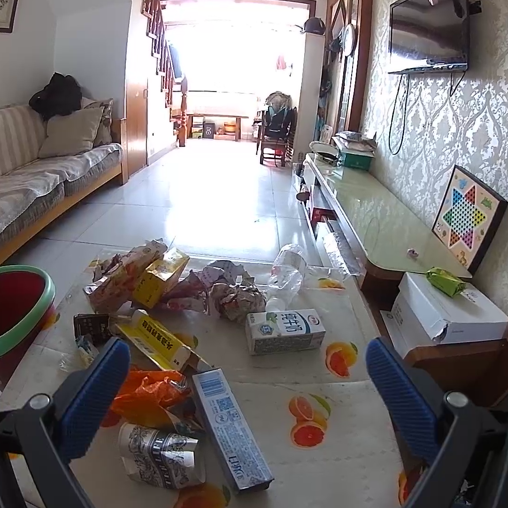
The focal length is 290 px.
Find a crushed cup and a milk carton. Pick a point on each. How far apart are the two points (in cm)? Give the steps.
Crushed cup: pixel (161, 454), depth ≈ 21.9 cm
Milk carton: pixel (285, 332), depth ≈ 39.6 cm
Offset in the image plane ≈ 15.8 cm
Depth offset = 39.6 - 21.9 = 17.7 cm
Distance = sqrt(offset in the image plane^2 + depth offset^2) = sqrt(15.8^2 + 17.7^2) = 23.7 cm
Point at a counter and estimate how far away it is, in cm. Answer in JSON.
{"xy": [344, 456], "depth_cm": 26.5}
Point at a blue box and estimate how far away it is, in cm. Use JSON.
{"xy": [231, 428], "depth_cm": 25.5}
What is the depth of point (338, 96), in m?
2.268
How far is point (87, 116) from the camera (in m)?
1.773
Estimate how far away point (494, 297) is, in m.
0.639
